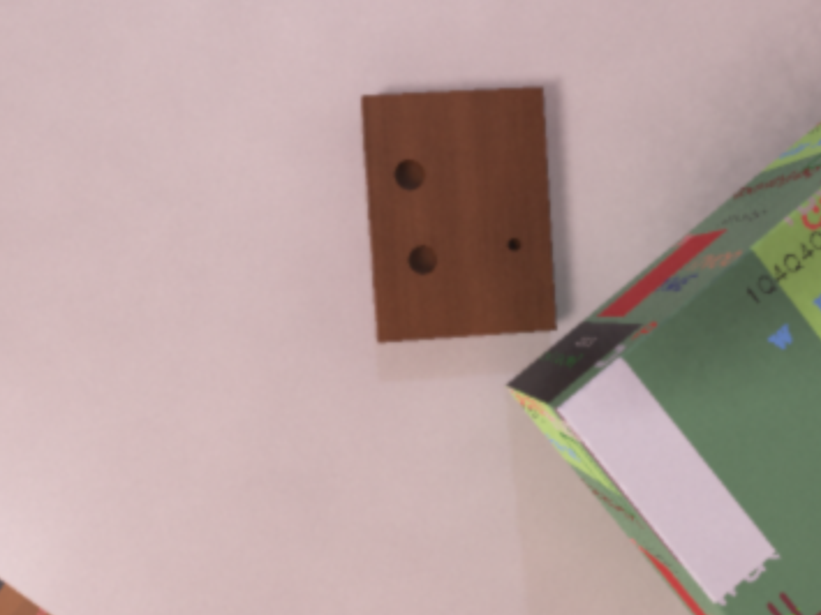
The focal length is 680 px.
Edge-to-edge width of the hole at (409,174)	0.010 m
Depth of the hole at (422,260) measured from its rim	0.006 m
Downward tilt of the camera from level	84°
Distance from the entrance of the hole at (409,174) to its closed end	0.006 m
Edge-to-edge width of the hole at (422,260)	0.010 m
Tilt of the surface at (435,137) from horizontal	0°
